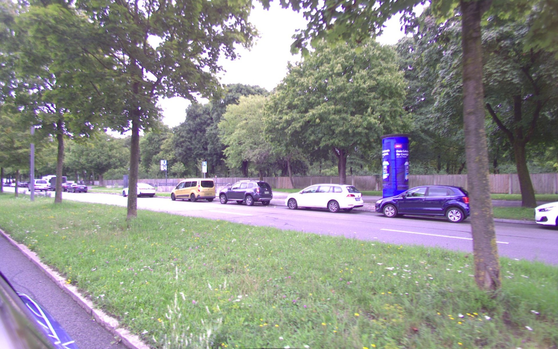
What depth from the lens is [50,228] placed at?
7.73 m

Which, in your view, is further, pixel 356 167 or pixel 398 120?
pixel 356 167

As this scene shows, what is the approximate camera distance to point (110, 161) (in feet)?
196

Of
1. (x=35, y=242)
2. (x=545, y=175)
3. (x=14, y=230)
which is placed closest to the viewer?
(x=35, y=242)

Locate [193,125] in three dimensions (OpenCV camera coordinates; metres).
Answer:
(-17.24, -9.80, 61.42)

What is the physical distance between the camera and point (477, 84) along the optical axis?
2851mm

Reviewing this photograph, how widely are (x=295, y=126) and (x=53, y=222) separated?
599 inches

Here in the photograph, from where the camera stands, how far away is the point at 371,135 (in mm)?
19492

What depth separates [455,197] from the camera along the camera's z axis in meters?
11.3

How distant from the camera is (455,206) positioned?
11.3 m

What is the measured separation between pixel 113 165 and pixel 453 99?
201ft

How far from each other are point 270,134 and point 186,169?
167ft

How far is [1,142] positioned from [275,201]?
1960 centimetres

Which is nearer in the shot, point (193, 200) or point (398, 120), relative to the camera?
point (193, 200)

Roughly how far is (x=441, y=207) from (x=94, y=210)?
1481cm

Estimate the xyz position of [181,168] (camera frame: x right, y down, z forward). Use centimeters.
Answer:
(-1809, -88, 5653)

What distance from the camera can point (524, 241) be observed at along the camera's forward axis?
7350 mm

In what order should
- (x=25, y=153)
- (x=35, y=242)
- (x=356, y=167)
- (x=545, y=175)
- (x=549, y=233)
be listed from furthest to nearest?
(x=356, y=167) > (x=545, y=175) > (x=25, y=153) > (x=549, y=233) > (x=35, y=242)

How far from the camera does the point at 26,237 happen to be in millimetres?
6655

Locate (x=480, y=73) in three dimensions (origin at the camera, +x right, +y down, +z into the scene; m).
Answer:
(2.04, -0.96, 2.87)

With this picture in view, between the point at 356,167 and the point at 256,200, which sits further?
the point at 356,167

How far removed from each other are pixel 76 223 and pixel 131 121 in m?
3.44

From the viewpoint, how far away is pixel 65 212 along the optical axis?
37.8 feet
